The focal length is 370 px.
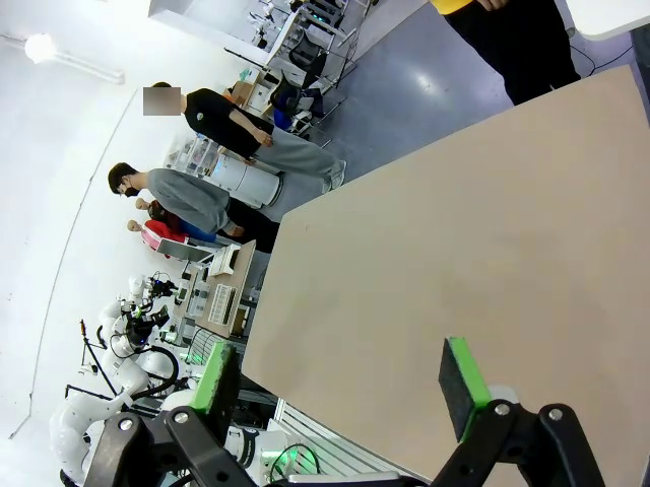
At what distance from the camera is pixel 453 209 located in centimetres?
60.0

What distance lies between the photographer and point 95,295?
340.7 centimetres

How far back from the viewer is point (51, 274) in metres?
3.172

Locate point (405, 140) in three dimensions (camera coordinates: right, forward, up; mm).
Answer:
(554, 2442, 763)

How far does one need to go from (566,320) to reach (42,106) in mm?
4859

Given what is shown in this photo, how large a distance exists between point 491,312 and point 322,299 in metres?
0.484

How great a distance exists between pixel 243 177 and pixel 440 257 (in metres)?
3.957

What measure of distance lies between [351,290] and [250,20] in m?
4.281

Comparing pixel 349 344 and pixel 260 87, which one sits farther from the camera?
pixel 260 87

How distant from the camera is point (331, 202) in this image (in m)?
1.034

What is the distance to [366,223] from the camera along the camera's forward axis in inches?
32.80

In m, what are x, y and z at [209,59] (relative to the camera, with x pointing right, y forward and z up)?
(-1.362, 3.748, 2.231)

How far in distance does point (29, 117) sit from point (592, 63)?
198.91 inches

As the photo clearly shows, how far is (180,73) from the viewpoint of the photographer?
3.807 meters

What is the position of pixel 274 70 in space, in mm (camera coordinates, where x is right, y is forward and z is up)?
(-596, 3877, 2078)

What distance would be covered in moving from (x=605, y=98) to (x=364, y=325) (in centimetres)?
58.7

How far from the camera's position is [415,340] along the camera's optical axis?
1.887 ft

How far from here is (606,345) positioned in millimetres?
306

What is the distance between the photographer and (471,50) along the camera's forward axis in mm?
2075

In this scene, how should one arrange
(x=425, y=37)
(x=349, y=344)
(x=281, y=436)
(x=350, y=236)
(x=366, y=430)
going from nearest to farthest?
(x=366, y=430) → (x=349, y=344) → (x=350, y=236) → (x=281, y=436) → (x=425, y=37)

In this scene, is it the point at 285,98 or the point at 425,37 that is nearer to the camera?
the point at 425,37

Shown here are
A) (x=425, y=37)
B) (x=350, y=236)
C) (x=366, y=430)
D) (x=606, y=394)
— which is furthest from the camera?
(x=425, y=37)
